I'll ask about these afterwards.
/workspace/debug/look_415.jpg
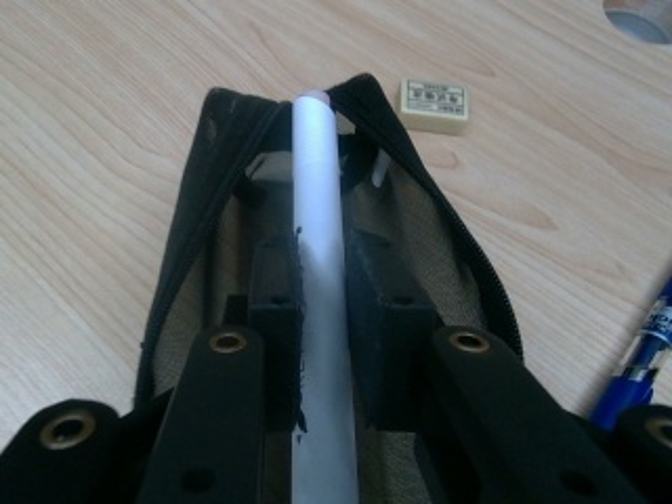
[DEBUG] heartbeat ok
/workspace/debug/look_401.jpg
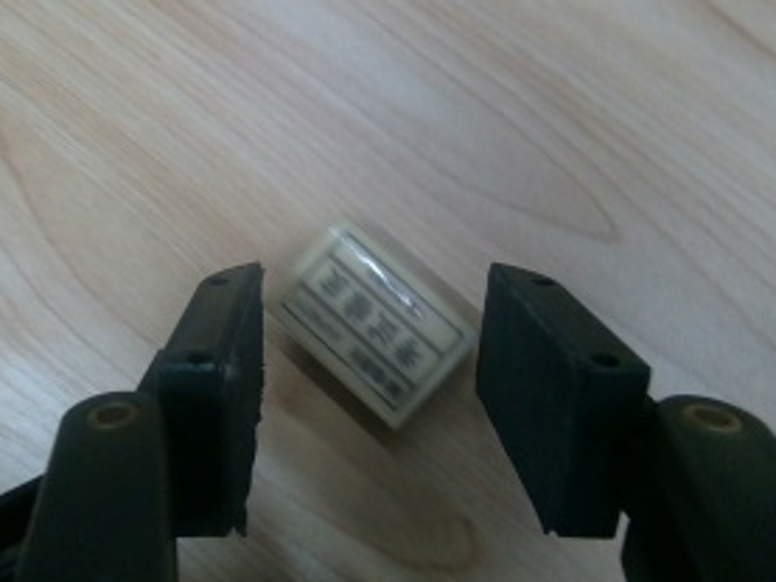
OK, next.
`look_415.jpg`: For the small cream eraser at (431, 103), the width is 0.032 meters.
